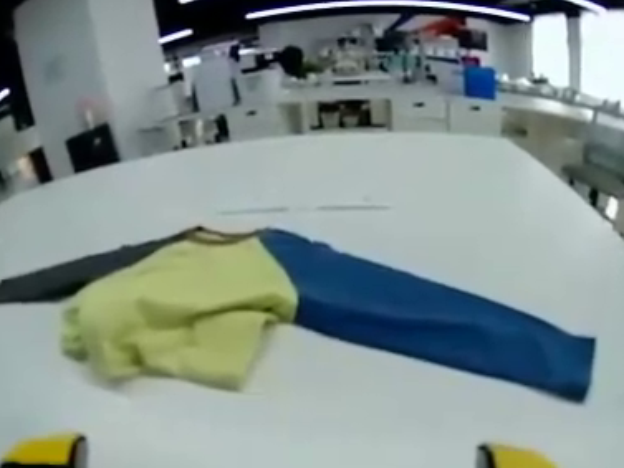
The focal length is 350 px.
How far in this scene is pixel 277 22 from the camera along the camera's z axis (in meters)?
5.839

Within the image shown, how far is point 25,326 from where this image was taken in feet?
1.214

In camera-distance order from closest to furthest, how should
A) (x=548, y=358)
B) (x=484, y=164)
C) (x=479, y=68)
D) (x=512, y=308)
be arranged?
1. (x=548, y=358)
2. (x=512, y=308)
3. (x=484, y=164)
4. (x=479, y=68)

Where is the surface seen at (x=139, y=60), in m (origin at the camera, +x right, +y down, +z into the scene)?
(-1.396, -1.543, 2.447)

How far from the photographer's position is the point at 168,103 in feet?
7.722

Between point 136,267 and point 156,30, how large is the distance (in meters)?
3.132

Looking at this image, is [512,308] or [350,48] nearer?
[512,308]

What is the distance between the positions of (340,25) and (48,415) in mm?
7017

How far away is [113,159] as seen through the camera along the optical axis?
2.276m

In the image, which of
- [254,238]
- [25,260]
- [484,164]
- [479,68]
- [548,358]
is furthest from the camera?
[479,68]

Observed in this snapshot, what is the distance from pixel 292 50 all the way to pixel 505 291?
6.144 m

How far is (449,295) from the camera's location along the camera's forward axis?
1.179 ft

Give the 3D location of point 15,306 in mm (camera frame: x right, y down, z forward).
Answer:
(-494, 105, 418)

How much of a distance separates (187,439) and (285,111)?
2522 mm

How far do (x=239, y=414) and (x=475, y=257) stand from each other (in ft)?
1.144

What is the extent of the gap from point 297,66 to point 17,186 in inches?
192.72

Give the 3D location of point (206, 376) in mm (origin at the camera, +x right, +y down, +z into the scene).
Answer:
(-94, 127, 283)

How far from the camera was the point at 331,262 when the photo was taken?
436mm

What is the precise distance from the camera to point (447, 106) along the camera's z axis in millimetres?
2141

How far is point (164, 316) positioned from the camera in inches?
12.45

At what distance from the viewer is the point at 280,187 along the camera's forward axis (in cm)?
70.2

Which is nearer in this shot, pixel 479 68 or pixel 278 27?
pixel 479 68

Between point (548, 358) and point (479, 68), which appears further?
point (479, 68)
